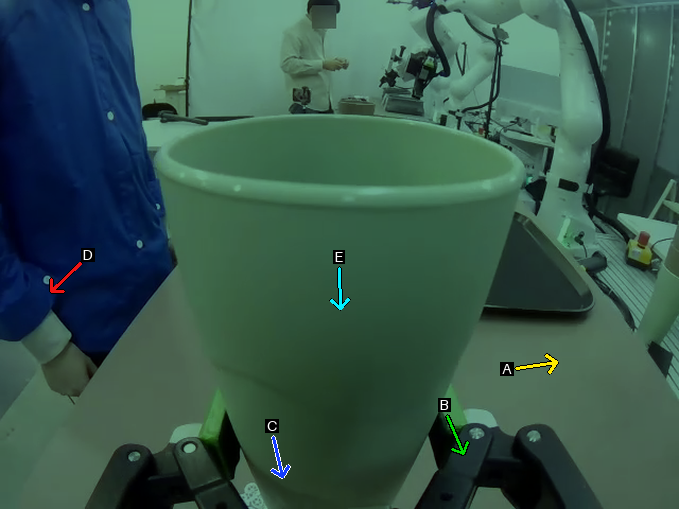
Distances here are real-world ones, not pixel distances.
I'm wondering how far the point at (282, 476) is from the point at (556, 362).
35.1 cm
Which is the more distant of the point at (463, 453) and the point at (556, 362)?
the point at (556, 362)
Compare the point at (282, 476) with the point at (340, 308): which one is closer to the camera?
the point at (340, 308)
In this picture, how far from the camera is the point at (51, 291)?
43.8 cm
